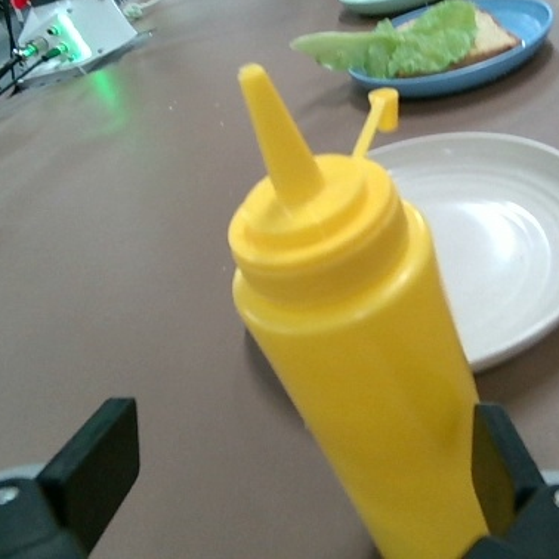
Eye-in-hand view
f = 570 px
Suppose the yellow squeeze bottle at (339, 299) and the lettuce swapped spots. In the image, which side of the yellow squeeze bottle at (339, 299) would the lettuce then be on: right or left?

Left.

Would choosing the lettuce be an error if the request was for whichever of the lettuce and the yellow squeeze bottle at (339, 299) is further left in the image?

Yes.

Would the yellow squeeze bottle at (339, 299) need a longer hook than the lettuce to pull it in to the camera?

No.

If a portrait-mode effect kept the foreground crisp and blurred the background, which of the lettuce or the yellow squeeze bottle at (339, 299) would end up blurrier?

The lettuce.

